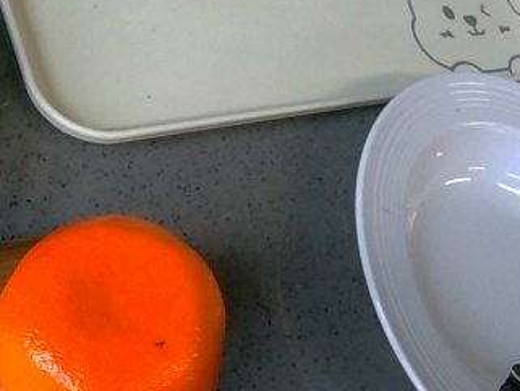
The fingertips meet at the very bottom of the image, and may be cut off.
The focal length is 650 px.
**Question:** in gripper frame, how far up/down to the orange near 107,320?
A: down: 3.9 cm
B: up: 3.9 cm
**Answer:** A

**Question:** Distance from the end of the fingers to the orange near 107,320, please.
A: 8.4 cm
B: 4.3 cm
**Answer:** A

